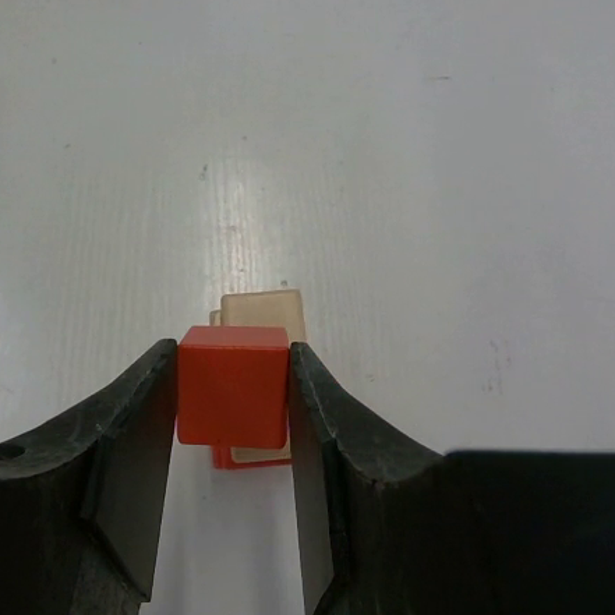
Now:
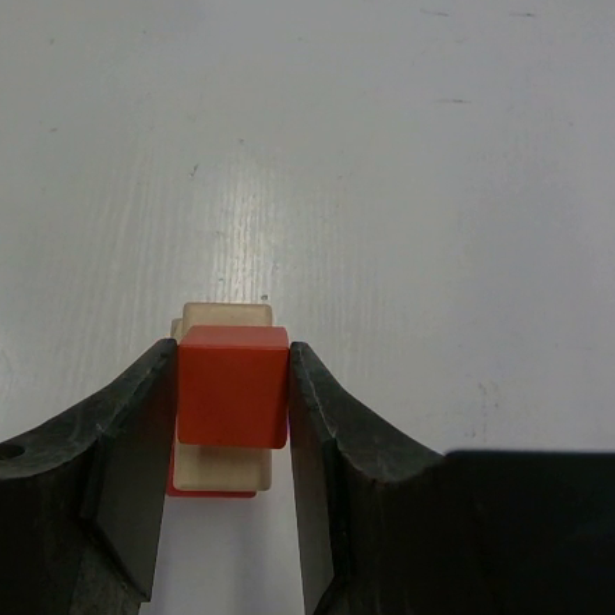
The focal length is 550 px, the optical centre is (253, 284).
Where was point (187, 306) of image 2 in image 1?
[224, 297]
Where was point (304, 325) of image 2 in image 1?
[324, 305]
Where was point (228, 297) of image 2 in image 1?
[250, 286]
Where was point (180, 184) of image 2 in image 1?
[193, 185]
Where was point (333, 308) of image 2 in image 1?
[349, 286]
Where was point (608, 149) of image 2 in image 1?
[590, 110]
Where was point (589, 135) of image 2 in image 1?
[570, 99]
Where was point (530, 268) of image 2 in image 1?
[527, 230]
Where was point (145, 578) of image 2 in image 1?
on the gripper
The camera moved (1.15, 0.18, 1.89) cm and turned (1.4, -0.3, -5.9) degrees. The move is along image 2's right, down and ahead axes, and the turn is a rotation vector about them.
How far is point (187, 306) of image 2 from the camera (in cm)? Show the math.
Same point in image 1: (224, 297)
Lens distortion: small
Without the rotation = (224, 297) rotated by (-1.4, 0.3, 5.9) degrees = (225, 308)
Shift in x = 225 - 187 = 38 px
Pixels from centre = 225 - 253 = -28 px
Depth = (focal length * move right - pixels from centre * move ahead) / shift = (550 * 1.15 - (-28) * 1.89) / 38 = (632.5 - (-52.92)) / 38 = 685.42 / 38 = 18.0 cm
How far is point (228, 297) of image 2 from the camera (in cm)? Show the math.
Same point in image 1: (250, 286)
Lens distortion: small
Without the rotation = (250, 286) rotated by (-1.4, 0.3, 5.9) degrees = (252, 299)
Shift in x = 252 - 228 = 24 px
Pixels from centre = 252 - 253 = -1 px
Depth = (focal length * move right - pixels from centre * move ahead) / shift = (550 * 1.15 - (-1) * 1.89) / 24 = (632.5 - (-1.89)) / 24 = 634.39 / 24 = 26.4 cm
